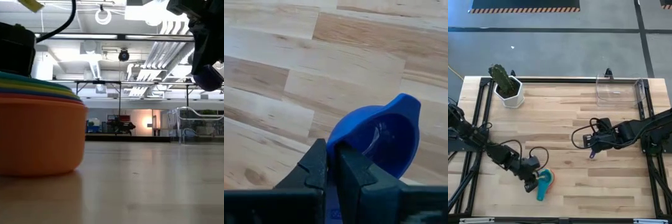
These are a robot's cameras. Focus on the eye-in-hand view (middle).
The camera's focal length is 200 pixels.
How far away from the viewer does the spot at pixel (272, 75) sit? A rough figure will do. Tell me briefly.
27 centimetres, roughly.
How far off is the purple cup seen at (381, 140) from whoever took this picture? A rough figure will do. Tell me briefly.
The purple cup seen at (381, 140) sits about 13 centimetres away.
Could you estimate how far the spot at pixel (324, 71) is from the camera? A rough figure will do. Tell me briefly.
25 centimetres or so.
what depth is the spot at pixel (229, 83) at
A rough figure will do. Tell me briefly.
Approximately 28 centimetres.
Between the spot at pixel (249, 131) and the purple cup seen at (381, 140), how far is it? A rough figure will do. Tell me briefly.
About 20 centimetres.
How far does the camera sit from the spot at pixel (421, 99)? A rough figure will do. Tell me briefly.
About 23 centimetres from the camera.
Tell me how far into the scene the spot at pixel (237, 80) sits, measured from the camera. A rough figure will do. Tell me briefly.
Estimated at 28 centimetres.
